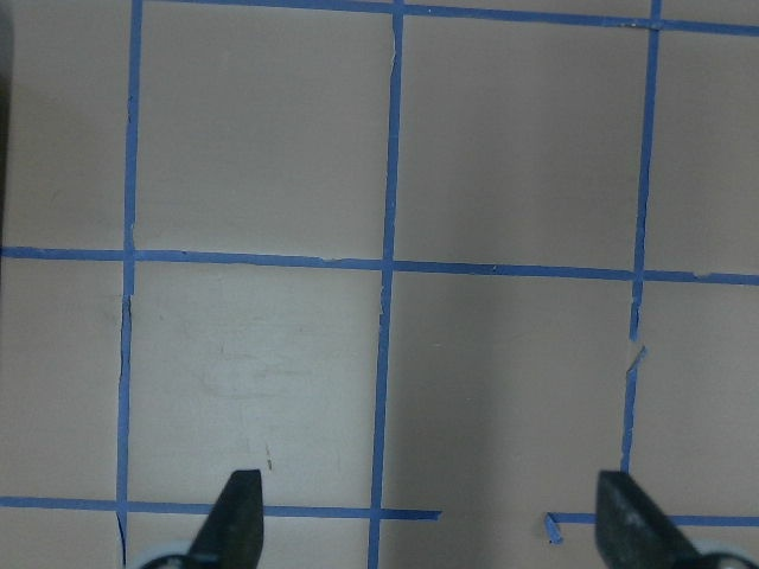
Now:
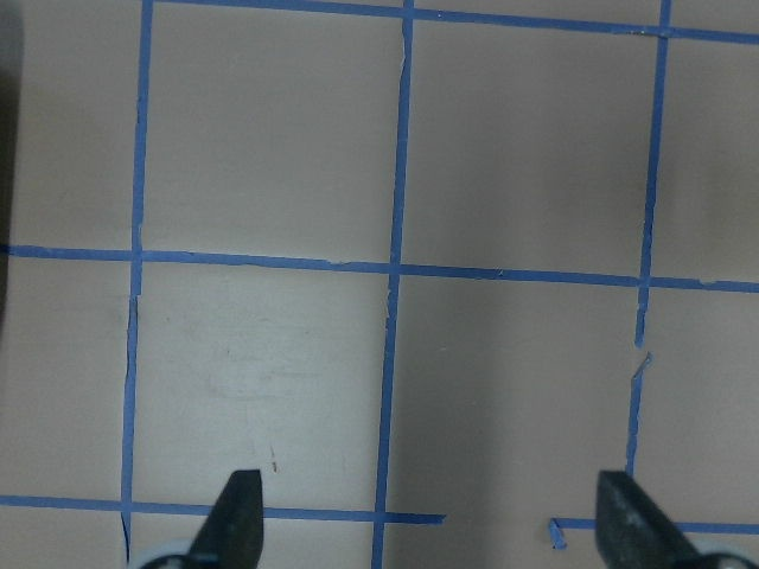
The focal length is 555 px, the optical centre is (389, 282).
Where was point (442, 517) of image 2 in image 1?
[438, 513]
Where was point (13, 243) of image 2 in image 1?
[6, 244]
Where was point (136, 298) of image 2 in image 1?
[130, 297]
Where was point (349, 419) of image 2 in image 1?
[344, 416]
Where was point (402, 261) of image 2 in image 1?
[395, 257]
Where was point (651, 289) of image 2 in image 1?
[645, 283]
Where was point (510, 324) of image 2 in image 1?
[504, 319]
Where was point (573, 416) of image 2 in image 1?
[568, 411]
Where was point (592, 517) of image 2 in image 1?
[590, 512]
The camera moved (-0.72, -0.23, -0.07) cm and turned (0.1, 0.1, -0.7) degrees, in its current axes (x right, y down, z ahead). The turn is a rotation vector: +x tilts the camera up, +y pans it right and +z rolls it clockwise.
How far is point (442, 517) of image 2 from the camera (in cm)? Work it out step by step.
In image 1: (438, 513)
Lens distortion: small
Corrected for the turn = (438, 513) rotated by (-0.1, -0.1, 0.7) degrees = (434, 515)
Disparity in x = 434 − 442 = -8 px, too small to triangulate
Depth by eye ≈ 54.7 cm
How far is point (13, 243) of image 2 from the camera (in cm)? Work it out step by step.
In image 1: (6, 244)
Lens distortion: small
Corrected for the turn = (6, 244) rotated by (-0.1, -0.1, 0.7) degrees = (5, 240)
Disparity in x = 5 − 13 = -8 px, too small to triangulate
Depth by eye ≈ 50.1 cm
